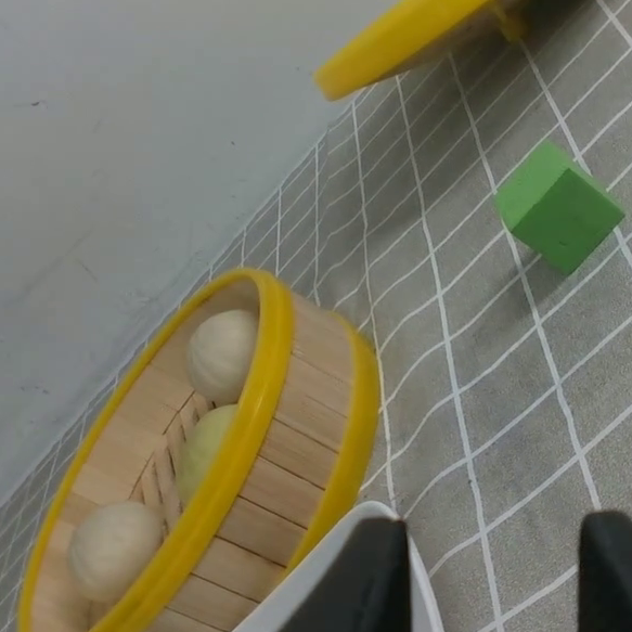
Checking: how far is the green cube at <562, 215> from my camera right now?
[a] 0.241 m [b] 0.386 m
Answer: b
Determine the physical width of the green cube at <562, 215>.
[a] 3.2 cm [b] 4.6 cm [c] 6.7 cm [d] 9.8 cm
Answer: b
